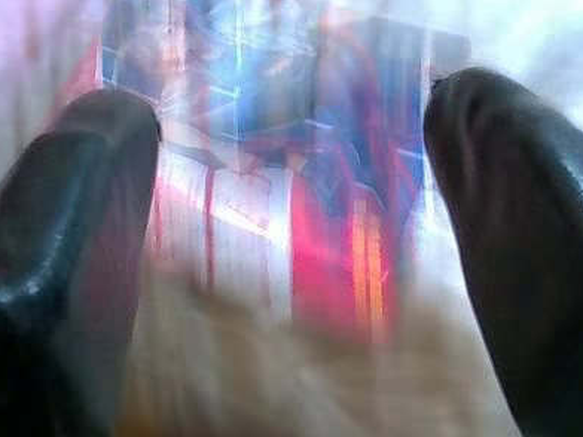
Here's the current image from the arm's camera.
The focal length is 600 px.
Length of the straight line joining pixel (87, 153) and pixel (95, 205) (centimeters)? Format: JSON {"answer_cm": 0.8}
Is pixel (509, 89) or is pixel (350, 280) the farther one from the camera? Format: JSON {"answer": "pixel (350, 280)"}
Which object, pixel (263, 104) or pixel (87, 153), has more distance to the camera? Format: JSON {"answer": "pixel (263, 104)"}
